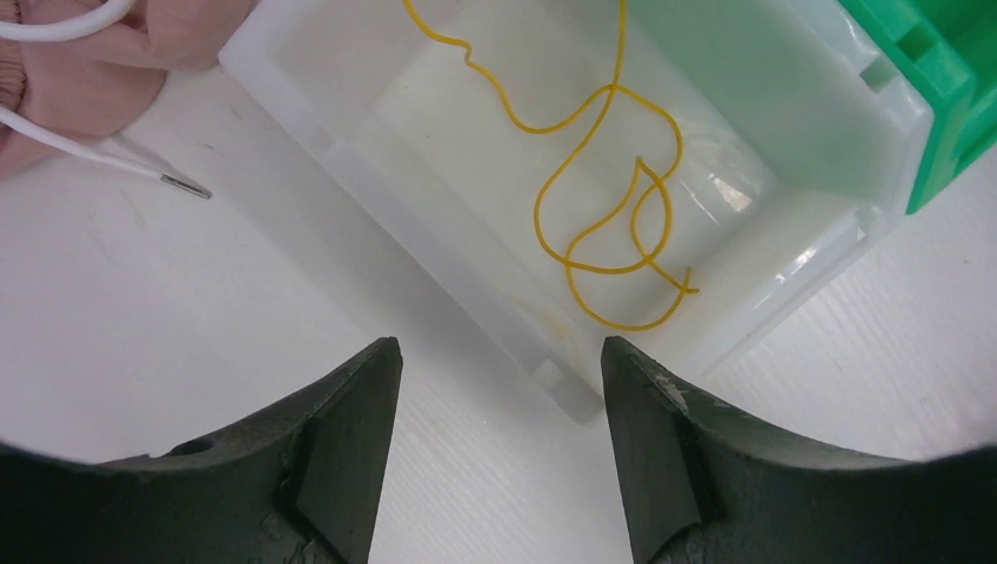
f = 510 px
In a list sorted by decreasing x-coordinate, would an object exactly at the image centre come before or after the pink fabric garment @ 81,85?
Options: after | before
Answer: before
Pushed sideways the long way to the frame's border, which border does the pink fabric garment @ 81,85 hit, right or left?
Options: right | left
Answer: right
